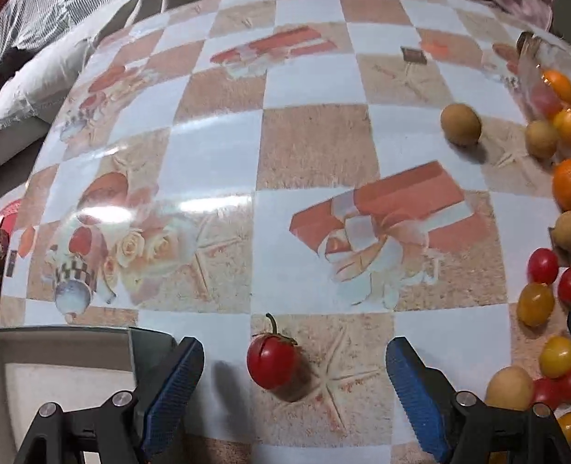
### What's the distance from my viewpoint to the surface at 204,214 in cm?
15.2 cm.

### What's the distance from my viewpoint to the red cherry tomato at 271,363 in cm?
10.3 cm.

### What's the distance from my viewpoint to the surface at 540,263 in cm?
10.1 cm.

### What's the distance from my viewpoint to the surface at 388,123 in cm?
15.8 cm.

### What's the distance from my viewpoint to the surface at 297,178 in cm?
15.2 cm.

### What's the distance from my viewpoint to the surface at 402,361 in cm?
9.0 cm.

